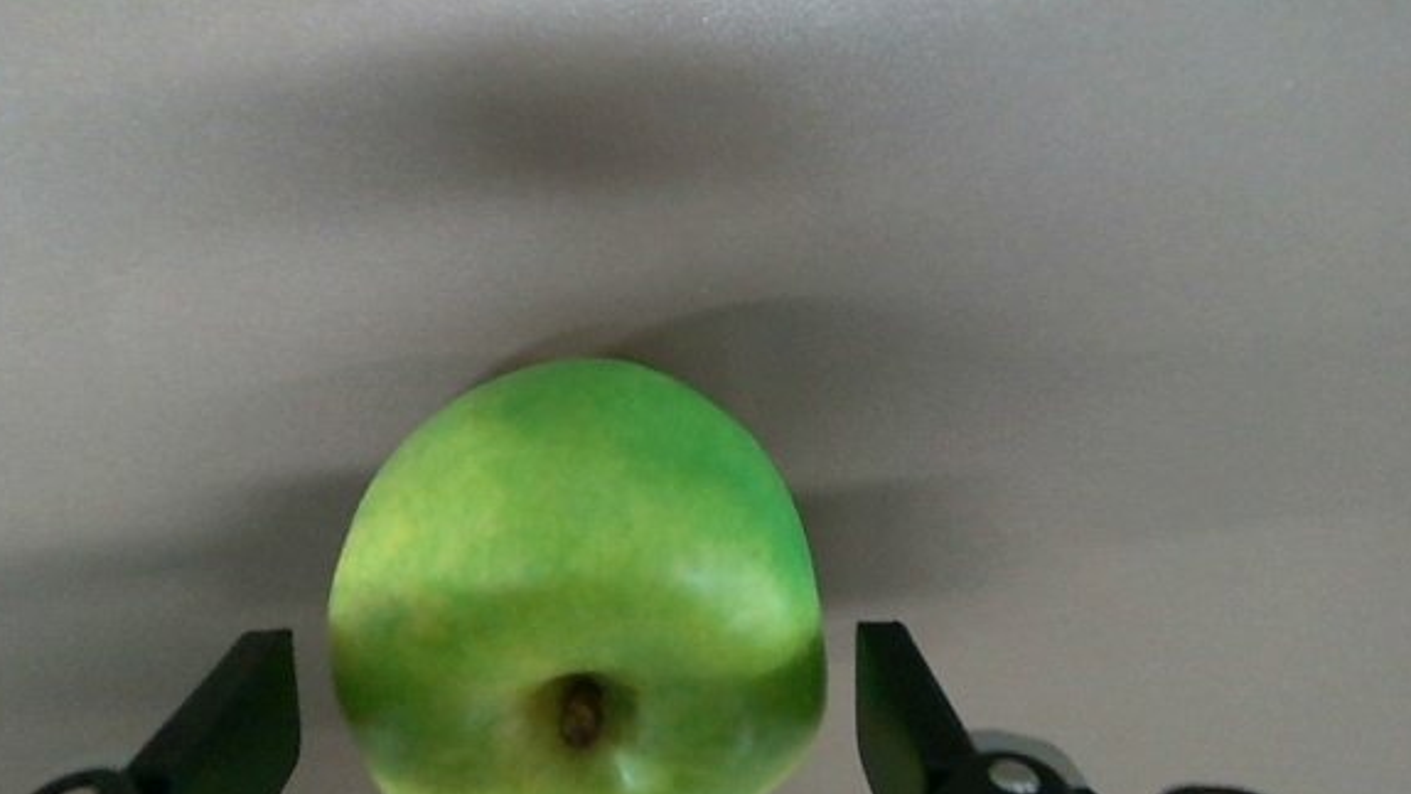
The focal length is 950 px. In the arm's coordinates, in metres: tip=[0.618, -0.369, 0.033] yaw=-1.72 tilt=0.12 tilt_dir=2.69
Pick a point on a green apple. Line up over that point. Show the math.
Green apple: pixel (576, 635)
Spot straight below the gripper: (577, 642)
Gap right in the picture ≈ 0.003 m
Gap up in the picture ≈ 0.022 m
Picture right, in the arm's axes = (cos(yaw), sin(yaw)) = (cos(-1.72), sin(-1.72)) = (-0.149, -0.989)
Picture up, in the arm's axes = (-sin(yaw), cos(yaw)) = (0.989, -0.149)
Move = gap right · picture right + gap up · picture up = 0.003 · (-0.149, -0.989) + 0.022 · (0.989, -0.149) = (0.021, -0.006) m
Target = tip + move = (0.618, -0.369) + (0.021, -0.006) = (0.639, -0.375) m
Length of the move = √(0.021² + (-0.006)²) = 0.022 m
Lined up to begin with (within 0.02 m)? 0.022 ≥ 0.02, so no
